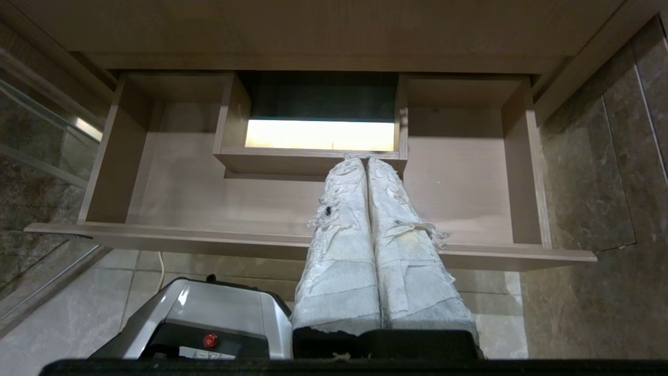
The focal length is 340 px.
### Less than 40cm between the lens and the surface at <580, 59>? Write 1 for yes and 0 for no.
0

### Would you say the surface at <569, 277> or the surface at <299, 98> is farther from the camera?
The surface at <299, 98>.

### Guess how far the surface at <636, 152> is from the lens. Use centimeters.
53.7cm.

### What's the z-distance of the surface at <258, 304> from the camera in centimeters?
72.2cm.

